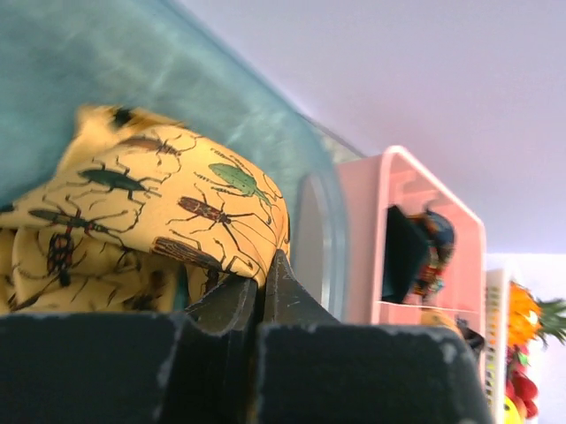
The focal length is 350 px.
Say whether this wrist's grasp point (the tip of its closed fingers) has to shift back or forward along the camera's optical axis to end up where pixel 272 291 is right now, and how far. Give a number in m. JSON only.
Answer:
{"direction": "back", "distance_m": 0.055}

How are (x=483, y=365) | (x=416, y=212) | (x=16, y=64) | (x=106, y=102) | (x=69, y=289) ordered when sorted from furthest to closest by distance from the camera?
(x=483, y=365) > (x=416, y=212) > (x=106, y=102) > (x=16, y=64) > (x=69, y=289)

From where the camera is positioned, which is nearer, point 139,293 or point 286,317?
point 286,317

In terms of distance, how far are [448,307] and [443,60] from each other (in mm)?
288

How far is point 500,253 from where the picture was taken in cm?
76.0

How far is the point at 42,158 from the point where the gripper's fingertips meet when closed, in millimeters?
113

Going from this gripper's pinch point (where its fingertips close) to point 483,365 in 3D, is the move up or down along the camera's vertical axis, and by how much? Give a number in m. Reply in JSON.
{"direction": "down", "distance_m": 0.169}

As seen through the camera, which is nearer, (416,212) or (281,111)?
(281,111)

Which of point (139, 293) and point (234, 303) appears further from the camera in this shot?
point (139, 293)

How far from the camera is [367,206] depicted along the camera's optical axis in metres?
0.240

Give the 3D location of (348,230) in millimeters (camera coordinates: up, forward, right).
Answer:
(-11, 245, 47)

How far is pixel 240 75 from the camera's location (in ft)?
0.832

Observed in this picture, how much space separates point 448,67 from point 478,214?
36.9 centimetres

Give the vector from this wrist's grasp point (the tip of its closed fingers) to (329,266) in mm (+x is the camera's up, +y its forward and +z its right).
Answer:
(-19, 92, 39)

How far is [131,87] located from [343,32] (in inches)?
5.11

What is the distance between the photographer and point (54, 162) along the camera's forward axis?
161 mm

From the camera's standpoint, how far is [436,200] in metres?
0.351

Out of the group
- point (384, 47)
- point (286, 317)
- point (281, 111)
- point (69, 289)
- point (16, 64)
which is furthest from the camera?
point (281, 111)

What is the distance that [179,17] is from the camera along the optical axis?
216mm

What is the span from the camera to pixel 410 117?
0.968ft

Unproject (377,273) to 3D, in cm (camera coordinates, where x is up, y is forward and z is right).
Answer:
(-3.9, 22.6, 6.2)

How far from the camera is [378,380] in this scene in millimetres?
30

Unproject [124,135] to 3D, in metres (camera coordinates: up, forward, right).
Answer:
(0.037, 0.161, -0.074)

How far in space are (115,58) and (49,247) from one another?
11.3 centimetres

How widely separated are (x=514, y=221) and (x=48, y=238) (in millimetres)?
613

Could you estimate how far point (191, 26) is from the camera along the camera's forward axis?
22.3 centimetres
